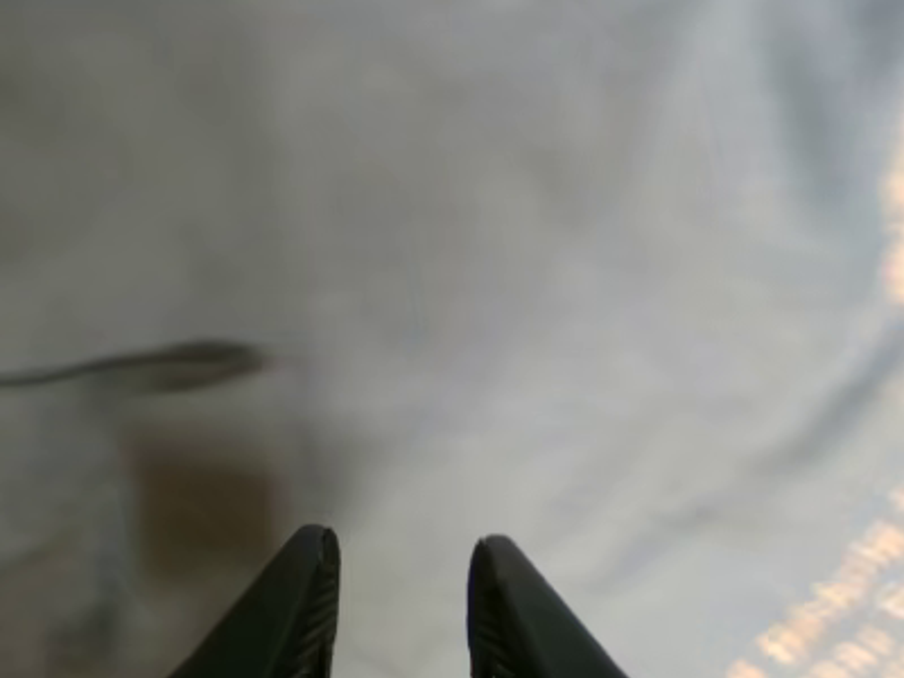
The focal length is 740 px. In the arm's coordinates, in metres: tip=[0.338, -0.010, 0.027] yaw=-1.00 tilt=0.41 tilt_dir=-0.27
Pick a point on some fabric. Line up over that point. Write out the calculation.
Fabric: at (477, 168)
Where the gripper would land: (342, 463)
Gap right in the image ≈ 0.024 m
Gap up in the image ≈ 0.050 m
Image right, in the arm's axes = (cos(yaw), sin(yaw)) = (cos(-1.00), sin(-1.00)) = (0.540, -0.841)
Image up, in the arm's axes = (-sin(yaw), cos(yaw)) = (0.841, 0.540)
Move = gap right × image right + gap up × image up = 0.024 × (0.540, -0.841) + 0.050 × (0.841, 0.540) = (0.055, 0.007) m
Goal = tip + move = (0.338, -0.010) + (0.055, 0.007) = (0.393, -0.003) m
Length of the move = √(0.055² + 0.007²) = 0.055 m
Lined up to begin with (within 0.02 m)? 0.055 ≥ 0.02, so no
